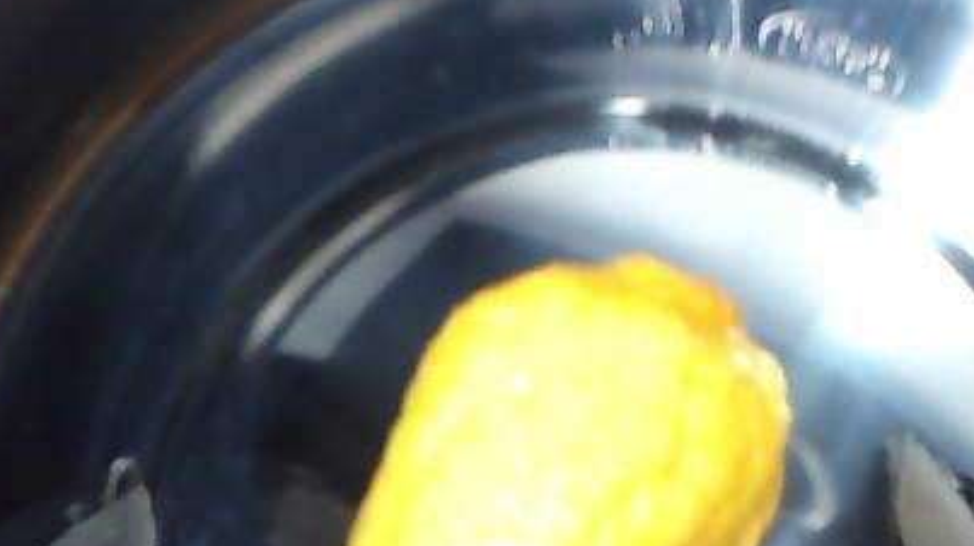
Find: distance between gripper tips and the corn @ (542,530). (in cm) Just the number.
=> 3.0
